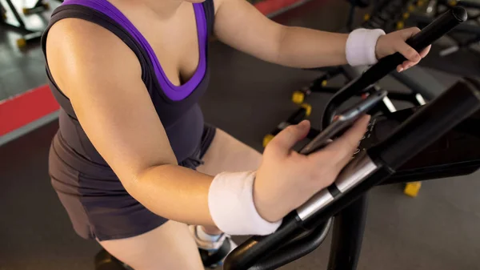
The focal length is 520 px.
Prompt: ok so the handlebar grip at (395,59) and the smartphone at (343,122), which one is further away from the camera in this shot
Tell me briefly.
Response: Probably the handlebar grip.

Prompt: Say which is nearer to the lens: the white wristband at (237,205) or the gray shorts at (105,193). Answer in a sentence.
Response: Pretty sure it's the white wristband.

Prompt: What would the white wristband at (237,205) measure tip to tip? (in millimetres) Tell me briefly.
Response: Somewhere around 92 millimeters.

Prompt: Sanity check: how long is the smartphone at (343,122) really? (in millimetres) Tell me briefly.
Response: 126 millimeters, roughly.

